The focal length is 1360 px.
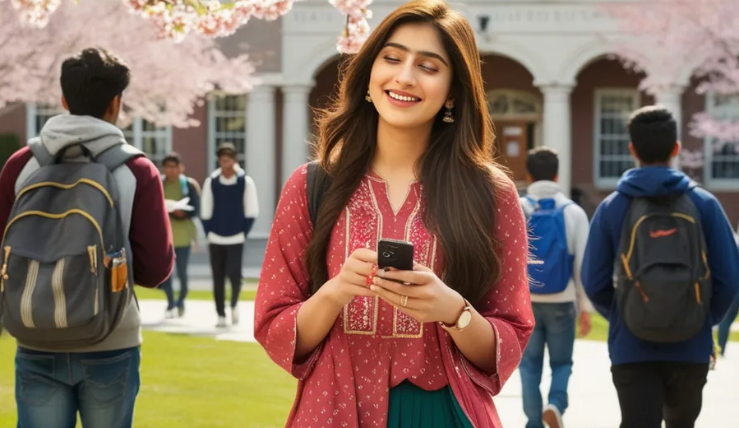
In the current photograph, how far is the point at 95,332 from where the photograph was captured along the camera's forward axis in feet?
14.0

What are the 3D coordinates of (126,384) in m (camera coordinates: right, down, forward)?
(-0.80, 0.56, 4.48)

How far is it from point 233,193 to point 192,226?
1.11m

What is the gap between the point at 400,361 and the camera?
3045mm

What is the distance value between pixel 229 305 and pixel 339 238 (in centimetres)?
1338

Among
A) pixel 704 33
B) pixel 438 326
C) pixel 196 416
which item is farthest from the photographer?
pixel 704 33

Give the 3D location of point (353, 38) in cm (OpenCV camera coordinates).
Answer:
(-9, -100, 774)

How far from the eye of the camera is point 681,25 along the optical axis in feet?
87.0

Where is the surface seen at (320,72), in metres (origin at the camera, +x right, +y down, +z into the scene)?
(-1.17, -3.37, 32.31)

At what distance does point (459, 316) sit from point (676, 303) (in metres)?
2.64

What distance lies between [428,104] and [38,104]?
2960 cm

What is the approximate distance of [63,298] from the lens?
4.24 m

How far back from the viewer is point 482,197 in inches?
125

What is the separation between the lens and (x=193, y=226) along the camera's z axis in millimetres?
14775

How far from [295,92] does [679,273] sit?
983 inches

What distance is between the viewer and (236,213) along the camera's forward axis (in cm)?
1383

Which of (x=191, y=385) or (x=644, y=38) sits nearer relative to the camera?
(x=191, y=385)

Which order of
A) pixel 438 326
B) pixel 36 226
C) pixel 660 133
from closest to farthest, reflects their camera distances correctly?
pixel 438 326 → pixel 36 226 → pixel 660 133

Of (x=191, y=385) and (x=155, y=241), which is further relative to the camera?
(x=191, y=385)

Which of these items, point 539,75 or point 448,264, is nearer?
point 448,264

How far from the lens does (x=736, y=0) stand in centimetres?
2619

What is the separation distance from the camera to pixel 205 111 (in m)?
31.8

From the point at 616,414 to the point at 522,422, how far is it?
76 centimetres
